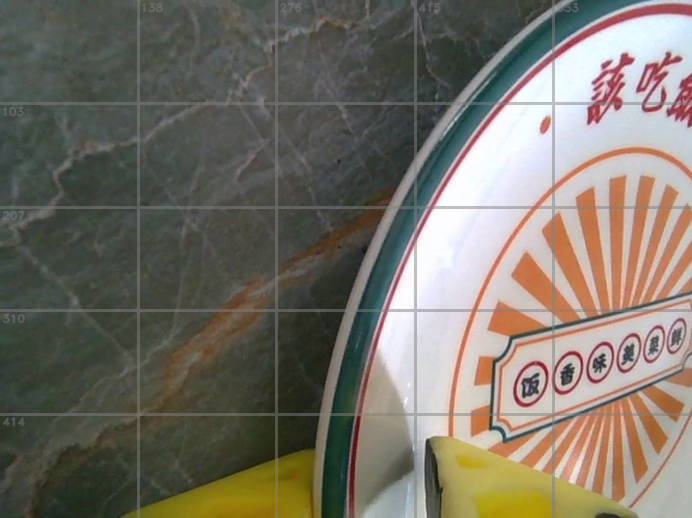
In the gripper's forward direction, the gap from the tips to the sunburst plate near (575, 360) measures three centimetres.
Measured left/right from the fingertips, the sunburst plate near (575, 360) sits five centimetres to the right.
